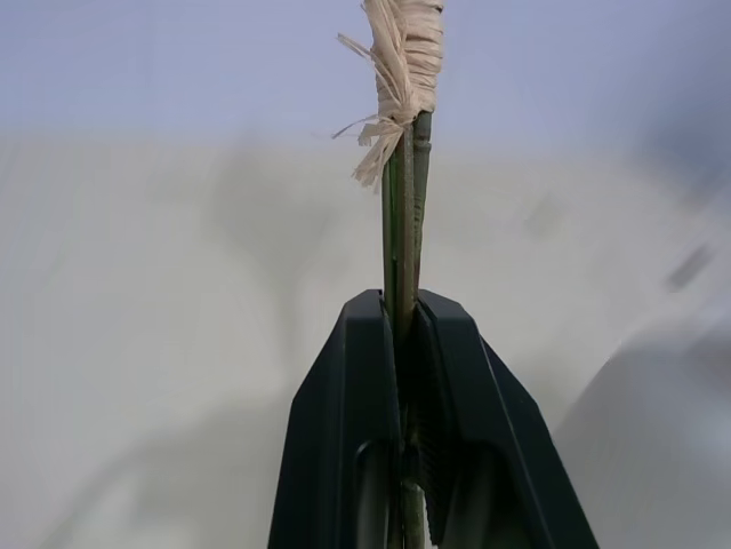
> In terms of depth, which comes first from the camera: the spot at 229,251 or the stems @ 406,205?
It looks like the stems @ 406,205 is nearer.
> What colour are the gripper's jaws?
The gripper's jaws are black.
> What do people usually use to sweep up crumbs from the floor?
A broom and dustpan
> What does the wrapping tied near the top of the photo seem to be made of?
Raffia or a similar dry fibre
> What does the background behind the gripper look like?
It is a pale, blurry surface with soft shadows on it.
